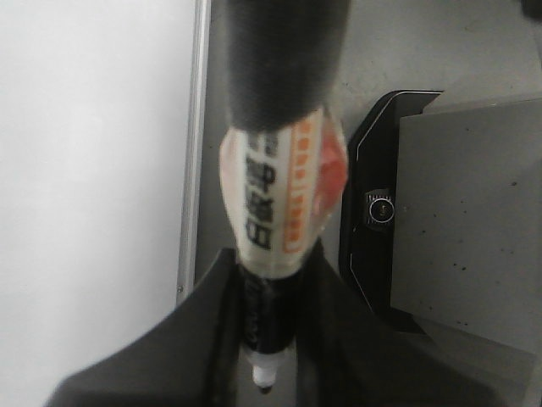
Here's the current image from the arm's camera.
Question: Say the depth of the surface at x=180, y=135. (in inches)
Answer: Approx. 14.5 inches.

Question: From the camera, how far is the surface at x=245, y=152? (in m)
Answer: Approx. 0.081 metres.

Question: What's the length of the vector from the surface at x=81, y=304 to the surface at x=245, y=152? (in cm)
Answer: Approx. 26.9 centimetres.

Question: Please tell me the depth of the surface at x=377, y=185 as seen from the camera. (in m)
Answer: Approx. 0.906 metres.

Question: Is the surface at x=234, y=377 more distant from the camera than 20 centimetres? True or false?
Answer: False.

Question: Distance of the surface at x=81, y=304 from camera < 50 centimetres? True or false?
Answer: True.

